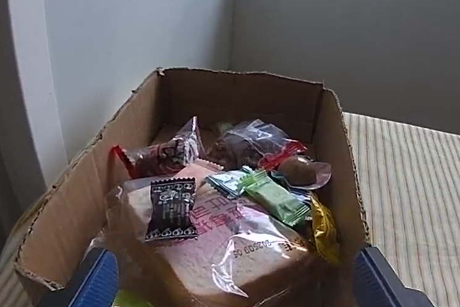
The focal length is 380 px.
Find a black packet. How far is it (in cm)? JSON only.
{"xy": [170, 207], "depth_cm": 20.6}
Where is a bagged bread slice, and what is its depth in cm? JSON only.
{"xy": [235, 256], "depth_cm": 18.6}
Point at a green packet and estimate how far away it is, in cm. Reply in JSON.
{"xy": [273, 194], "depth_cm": 23.5}
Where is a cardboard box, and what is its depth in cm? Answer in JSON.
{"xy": [351, 167], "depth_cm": 23.6}
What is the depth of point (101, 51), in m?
0.319
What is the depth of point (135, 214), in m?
0.219
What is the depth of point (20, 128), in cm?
23.0
